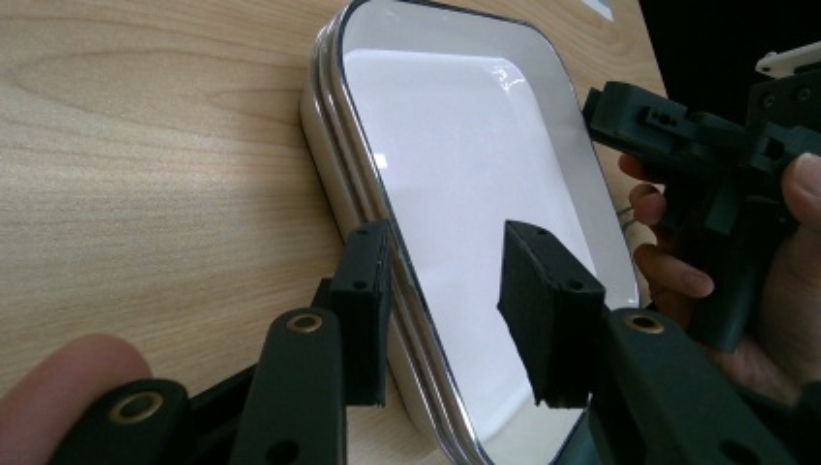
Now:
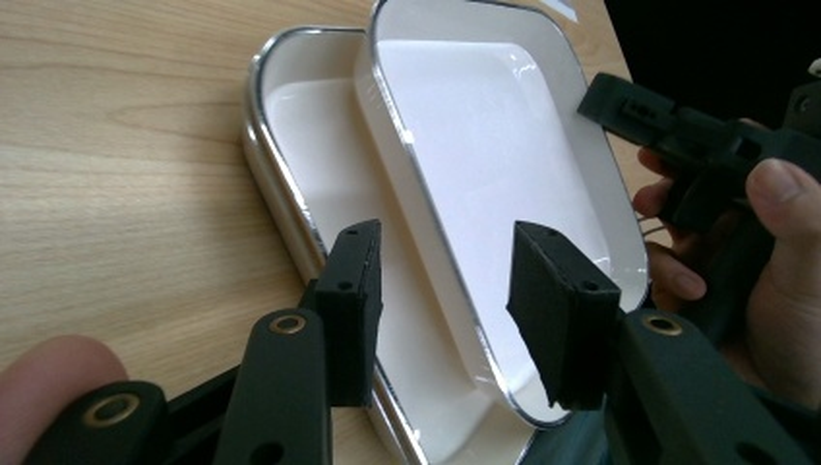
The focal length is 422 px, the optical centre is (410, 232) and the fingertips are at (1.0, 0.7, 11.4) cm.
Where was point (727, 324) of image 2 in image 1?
[746, 318]
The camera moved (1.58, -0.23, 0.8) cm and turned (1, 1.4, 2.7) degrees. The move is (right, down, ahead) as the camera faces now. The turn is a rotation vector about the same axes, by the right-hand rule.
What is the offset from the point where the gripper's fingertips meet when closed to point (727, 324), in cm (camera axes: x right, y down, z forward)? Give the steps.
Match in image 1: (746, 318)
Lens distortion: too large to triangulate
Depth by eye ≈ 21.2 cm
Right of the camera ≈ 16.1 cm
Down from the camera ≈ 4.7 cm
From the fingertips = (right, down, depth) - fingertips = (16.1, 4.7, 21.2) - (1.0, 0.7, 11.4) = (15.1, 4.0, 9.8) cm
Between the fingers? no
